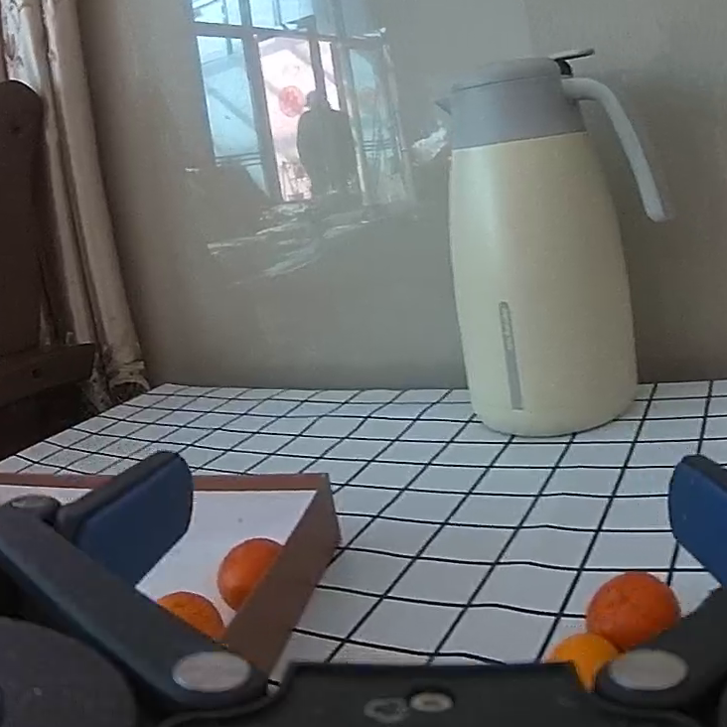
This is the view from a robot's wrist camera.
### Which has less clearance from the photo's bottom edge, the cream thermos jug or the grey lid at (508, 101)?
the cream thermos jug

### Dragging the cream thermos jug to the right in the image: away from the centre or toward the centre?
away from the centre

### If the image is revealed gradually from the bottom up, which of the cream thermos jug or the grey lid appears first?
the cream thermos jug

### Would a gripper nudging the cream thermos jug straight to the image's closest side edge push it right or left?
right

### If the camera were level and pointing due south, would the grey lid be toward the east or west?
west

